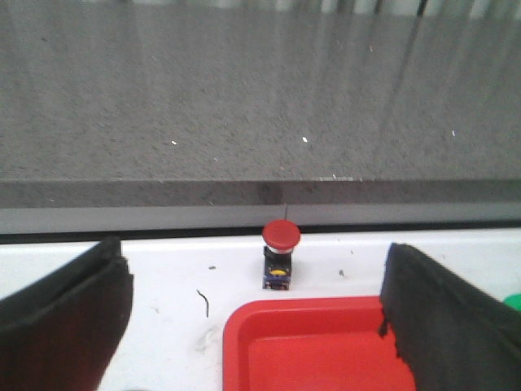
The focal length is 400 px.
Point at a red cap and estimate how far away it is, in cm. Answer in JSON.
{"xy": [281, 234], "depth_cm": 40.1}
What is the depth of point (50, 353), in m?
0.071
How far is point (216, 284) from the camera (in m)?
0.440
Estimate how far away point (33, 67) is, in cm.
62.7
